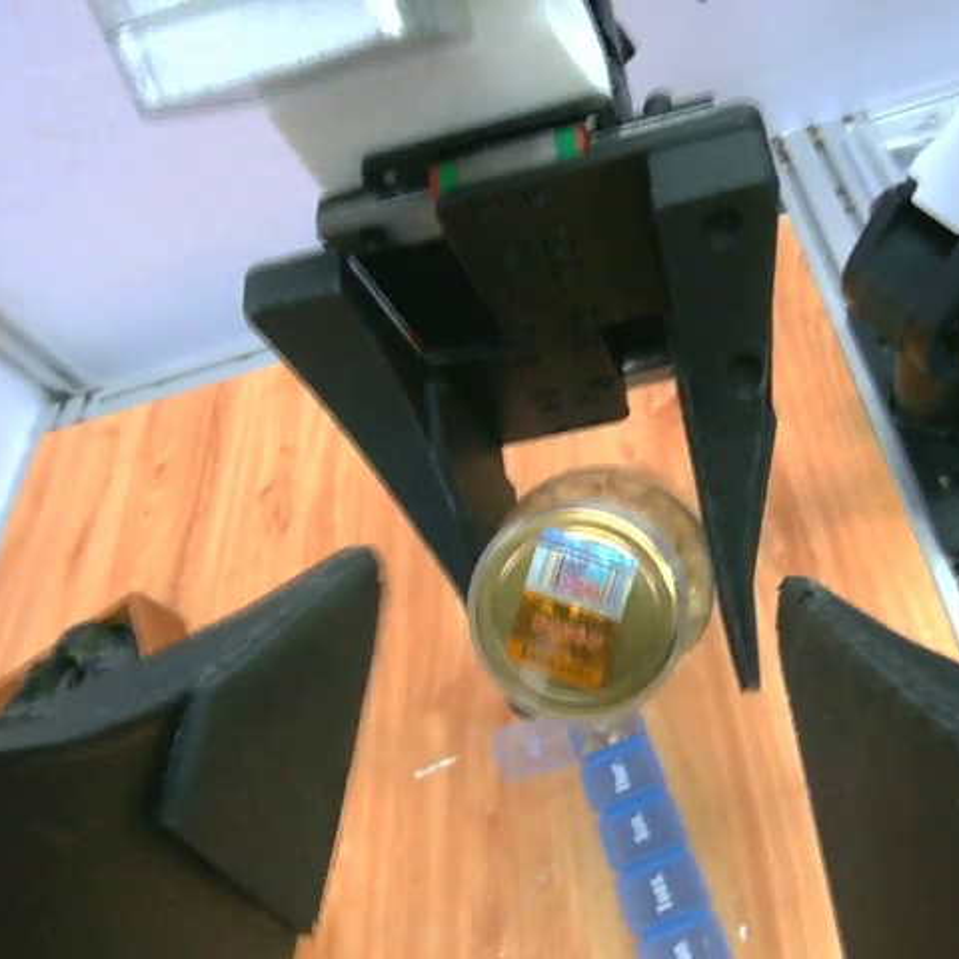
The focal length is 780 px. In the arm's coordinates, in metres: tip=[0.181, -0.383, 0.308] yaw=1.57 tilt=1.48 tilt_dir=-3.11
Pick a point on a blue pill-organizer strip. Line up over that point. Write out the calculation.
Blue pill-organizer strip: pixel (672, 920)
Where the gripper would land: (575, 583)
Error right in the image: about -0.045 m, ignoring height (the point only appears right of the landing spot because of the viewpoint)
Error up in the image: about -0.030 m
Image right, in the arm's axes = (cos(yaw), sin(yaw)) = (cos(1.57), sin(1.57)) = (0.001, 1.000)
Image up, in the arm's axes = (-sin(yaw), cos(yaw)) = (-1.000, 0.001)
Move = error right * image right + error up * image up = -0.045 * (0.001, 1.000) + (-0.030) * (-1.000, 0.001) = (0.030, -0.045) m
Target = tip + move = (0.181, -0.383) + (0.030, -0.045) = (0.211, -0.428) m
Distance to move = sqrt(0.030^2 + (-0.045)^2) = 0.054 m
Already lined up (within 0.02 m)? 0.054 >= 0.02, so no
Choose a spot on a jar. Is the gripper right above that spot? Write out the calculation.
Jar: pixel (592, 588)
Where the gripper would land: (575, 583)
Error right in the image: about 0.006 m
Error up in the image: about -0.006 m
Image right, in the arm's axes = (cos(yaw), sin(yaw)) = (cos(1.57), sin(1.57)) = (0.001, 1.000)
Image up, in the arm's axes = (-sin(yaw), cos(yaw)) = (-1.000, 0.001)
Move = error right * image right + error up * image up = 0.006 * (0.001, 1.000) + (-0.006) * (-1.000, 0.001) = (0.006, 0.006) m
Target = tip + move = (0.181, -0.383) + (0.006, 0.006) = (0.187, -0.377) m
Distance to move = sqrt(0.006^2 + 0.006^2) = 0.008 m
Lined up (within 0.02 m)? 0.008 < 0.02, so yes
